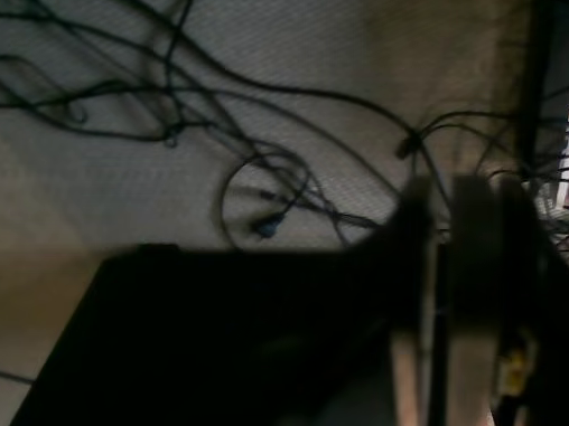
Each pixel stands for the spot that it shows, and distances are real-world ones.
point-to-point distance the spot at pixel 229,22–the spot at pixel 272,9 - 4.9 cm.
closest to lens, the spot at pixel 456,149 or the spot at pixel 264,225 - The spot at pixel 456,149.
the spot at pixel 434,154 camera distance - 69.1 cm.
